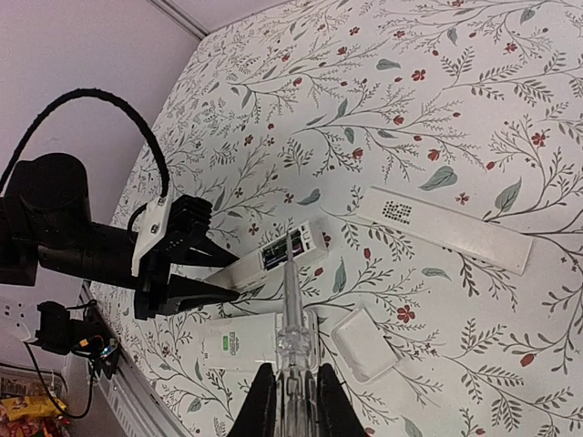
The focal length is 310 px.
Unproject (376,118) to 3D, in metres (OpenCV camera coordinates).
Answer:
(0.085, -0.100, 0.300)

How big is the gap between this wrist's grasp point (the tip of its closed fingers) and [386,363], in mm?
152

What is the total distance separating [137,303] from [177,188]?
0.915ft

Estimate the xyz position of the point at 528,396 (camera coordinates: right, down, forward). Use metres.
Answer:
(0.161, 0.122, 0.145)

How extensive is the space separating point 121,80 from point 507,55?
774 millimetres

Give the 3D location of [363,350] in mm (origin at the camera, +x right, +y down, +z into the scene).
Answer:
(56, 107, 229)

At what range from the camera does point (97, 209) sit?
2.159 ft

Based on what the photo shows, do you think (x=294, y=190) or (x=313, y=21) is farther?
(x=313, y=21)

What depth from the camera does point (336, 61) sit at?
1.197ft

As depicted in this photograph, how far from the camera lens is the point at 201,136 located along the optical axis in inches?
19.63

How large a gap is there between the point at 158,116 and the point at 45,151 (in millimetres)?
289

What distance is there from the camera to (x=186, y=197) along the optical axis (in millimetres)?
223

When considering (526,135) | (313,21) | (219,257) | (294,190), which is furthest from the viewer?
(313,21)

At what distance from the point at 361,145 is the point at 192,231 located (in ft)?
0.596

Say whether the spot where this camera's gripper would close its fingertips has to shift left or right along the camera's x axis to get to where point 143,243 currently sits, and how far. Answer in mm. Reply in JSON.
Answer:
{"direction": "left", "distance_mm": 120}

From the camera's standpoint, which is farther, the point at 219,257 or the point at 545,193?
the point at 219,257

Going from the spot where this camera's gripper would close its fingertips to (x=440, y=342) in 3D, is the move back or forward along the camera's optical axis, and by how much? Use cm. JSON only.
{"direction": "forward", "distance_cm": 10.5}

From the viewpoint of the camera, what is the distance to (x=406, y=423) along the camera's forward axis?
0.188 meters

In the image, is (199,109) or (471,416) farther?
(199,109)

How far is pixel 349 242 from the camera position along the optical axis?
27.3 cm

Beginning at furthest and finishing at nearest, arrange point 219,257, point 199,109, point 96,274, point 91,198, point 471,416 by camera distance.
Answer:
point 91,198 > point 199,109 > point 219,257 > point 96,274 > point 471,416

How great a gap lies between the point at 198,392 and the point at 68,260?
0.690ft

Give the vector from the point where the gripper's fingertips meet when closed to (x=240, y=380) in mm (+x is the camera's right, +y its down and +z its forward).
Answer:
(-55, 116, 195)

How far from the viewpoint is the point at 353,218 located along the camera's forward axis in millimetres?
279

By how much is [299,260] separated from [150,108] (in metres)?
0.654

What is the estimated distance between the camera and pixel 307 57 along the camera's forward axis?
40.4cm

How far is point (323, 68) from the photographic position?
1.227 ft
